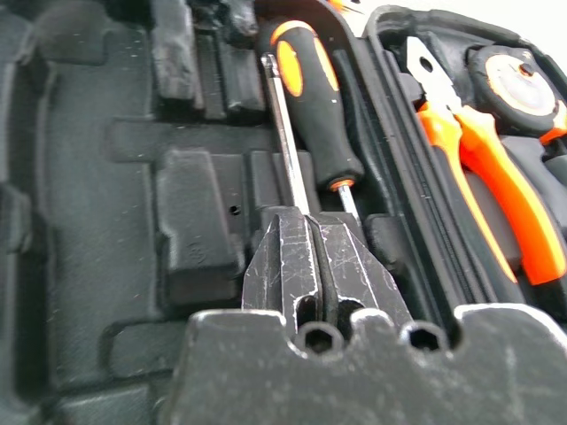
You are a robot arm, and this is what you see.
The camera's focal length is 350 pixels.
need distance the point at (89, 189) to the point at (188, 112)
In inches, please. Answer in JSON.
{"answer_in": 1.8}
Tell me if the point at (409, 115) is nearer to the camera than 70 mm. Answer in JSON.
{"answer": false}
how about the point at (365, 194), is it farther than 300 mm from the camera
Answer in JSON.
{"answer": false}
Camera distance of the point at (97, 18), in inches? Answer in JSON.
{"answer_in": 5.6}
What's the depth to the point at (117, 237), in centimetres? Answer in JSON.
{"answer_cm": 11.2}
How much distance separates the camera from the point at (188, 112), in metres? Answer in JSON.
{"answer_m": 0.136}
